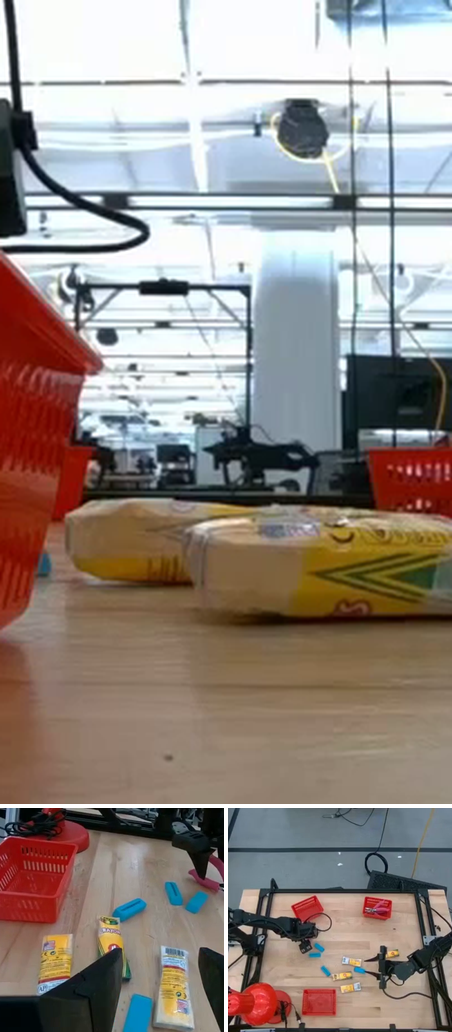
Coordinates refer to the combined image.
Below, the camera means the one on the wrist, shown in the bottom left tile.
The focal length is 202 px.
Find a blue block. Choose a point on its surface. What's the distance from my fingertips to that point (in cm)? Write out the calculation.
Where the fingertips would meet: at (160, 956), depth ≈ 10.9 cm
Blue block: at (140, 1013), depth ≈ 19.8 cm
Forward = object depth − fingertip depth = 19.8 − 10.9 = 8.9 cm
Right of the fingertips ≈ -1.1 cm
Down from the fingertips ≈ 7.2 cm
Distance = √(forward² + right² + down²) = √(8.9² + (-1.1)² + 7.2²) = 11.5 cm
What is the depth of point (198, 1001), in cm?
22.9
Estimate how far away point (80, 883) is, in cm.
36.3
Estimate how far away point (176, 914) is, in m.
0.338
